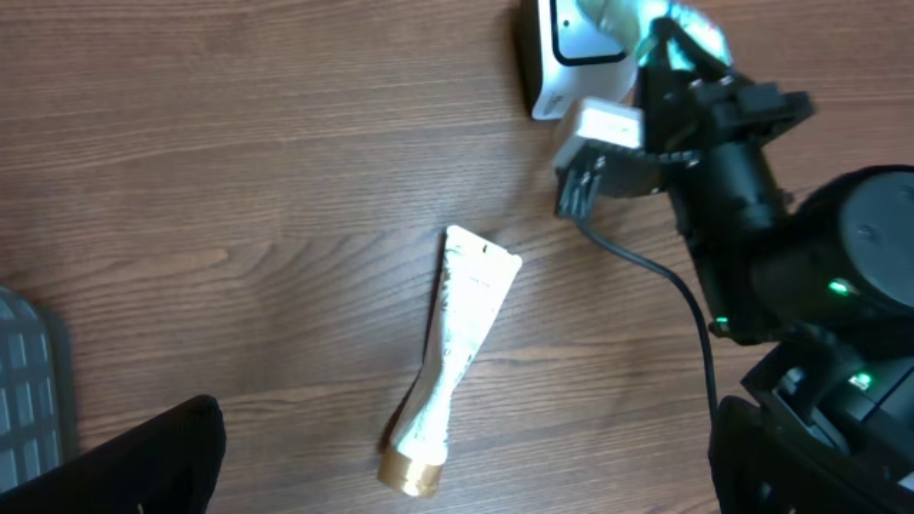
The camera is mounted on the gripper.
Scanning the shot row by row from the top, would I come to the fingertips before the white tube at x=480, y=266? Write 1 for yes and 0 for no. 0.
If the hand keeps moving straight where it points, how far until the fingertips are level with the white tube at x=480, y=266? Projected onto the approach axis, the distance from the fingertips to the white tube at x=480, y=266 comes to 28.0 cm.
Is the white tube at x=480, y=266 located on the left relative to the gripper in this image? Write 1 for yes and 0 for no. 0
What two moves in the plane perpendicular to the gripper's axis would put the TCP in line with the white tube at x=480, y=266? The alignment correction needed for the white tube at x=480, y=266 in the gripper frame is 1.8 cm right and 10.7 cm down.
